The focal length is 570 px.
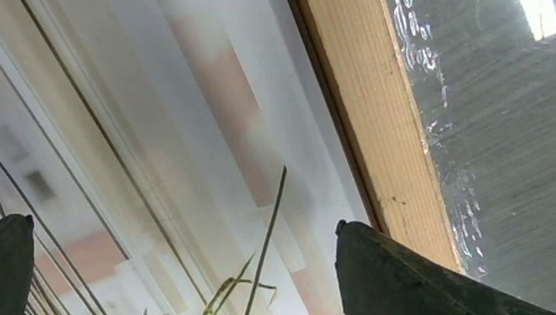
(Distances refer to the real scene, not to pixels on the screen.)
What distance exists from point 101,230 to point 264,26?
73 millimetres

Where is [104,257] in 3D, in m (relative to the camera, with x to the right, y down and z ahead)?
(-0.051, 0.030, 0.162)

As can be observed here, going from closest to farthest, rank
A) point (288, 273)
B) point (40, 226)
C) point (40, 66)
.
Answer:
1. point (40, 66)
2. point (40, 226)
3. point (288, 273)

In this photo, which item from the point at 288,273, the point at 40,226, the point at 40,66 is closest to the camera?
the point at 40,66

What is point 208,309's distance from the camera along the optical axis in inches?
7.01

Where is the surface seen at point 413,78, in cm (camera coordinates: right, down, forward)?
(3.5, -2.1, 15.8)

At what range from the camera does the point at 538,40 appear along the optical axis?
16.2cm

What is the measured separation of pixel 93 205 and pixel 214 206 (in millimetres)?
34

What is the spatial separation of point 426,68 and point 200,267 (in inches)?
3.34

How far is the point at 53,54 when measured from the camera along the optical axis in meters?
0.131

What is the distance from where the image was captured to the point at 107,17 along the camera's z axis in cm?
13.0

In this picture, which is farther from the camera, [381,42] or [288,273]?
[288,273]

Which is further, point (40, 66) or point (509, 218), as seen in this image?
point (509, 218)

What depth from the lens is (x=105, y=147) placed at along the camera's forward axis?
14.6cm

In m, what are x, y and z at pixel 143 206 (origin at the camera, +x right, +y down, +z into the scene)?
(-0.038, 0.014, 0.156)

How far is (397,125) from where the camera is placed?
0.526 feet

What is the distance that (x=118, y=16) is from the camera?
0.429 ft

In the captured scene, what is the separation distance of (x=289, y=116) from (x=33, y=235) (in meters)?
0.075

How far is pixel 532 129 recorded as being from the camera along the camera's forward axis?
17.5 centimetres

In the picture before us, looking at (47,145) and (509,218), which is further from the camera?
(509,218)

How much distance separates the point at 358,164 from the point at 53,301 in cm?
10.0

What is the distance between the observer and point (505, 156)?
17.7 cm

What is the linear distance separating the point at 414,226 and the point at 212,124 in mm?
71
